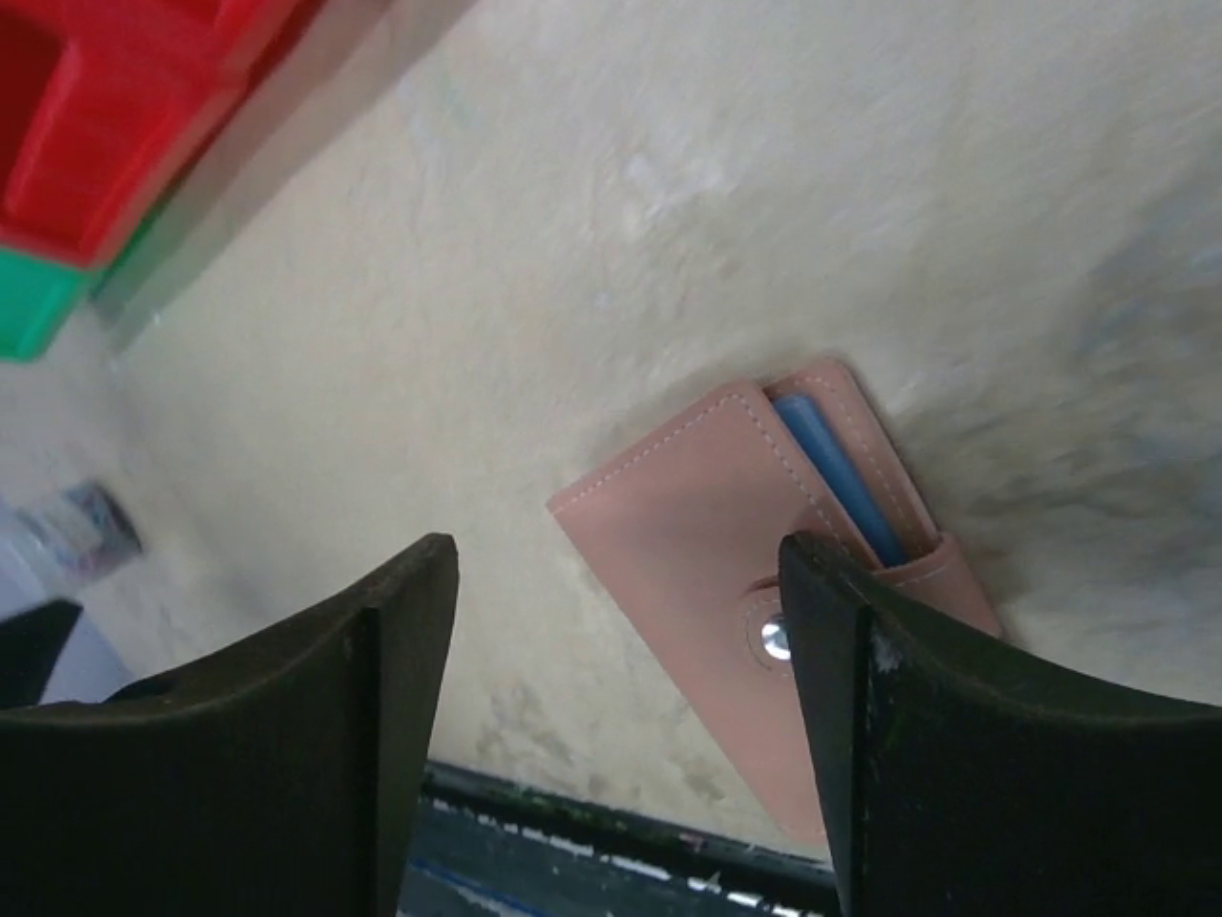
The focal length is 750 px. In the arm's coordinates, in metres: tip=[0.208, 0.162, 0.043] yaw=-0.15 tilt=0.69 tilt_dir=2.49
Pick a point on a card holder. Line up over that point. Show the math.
Card holder: pixel (680, 524)
Spot straight below the gripper: (669, 503)
Error right in the picture: about 0.004 m
Error up in the picture: about -0.004 m
Picture right, in the arm's axes = (cos(yaw), sin(yaw)) = (cos(-0.15), sin(-0.15)) = (0.989, -0.149)
Picture up, in the arm's axes = (-sin(yaw), cos(yaw)) = (0.149, 0.989)
Move = error right * picture right + error up * picture up = 0.004 * (0.989, -0.149) + (-0.004) * (0.149, 0.989) = (0.003, -0.005) m
Goal = tip + move = (0.208, 0.162) + (0.003, -0.005) = (0.211, 0.157) m
Length of the move = sqrt(0.003^2 + (-0.005)^2) = 0.006 m
Lined up before moving (within 0.02 m)? 0.006 < 0.02, so yes
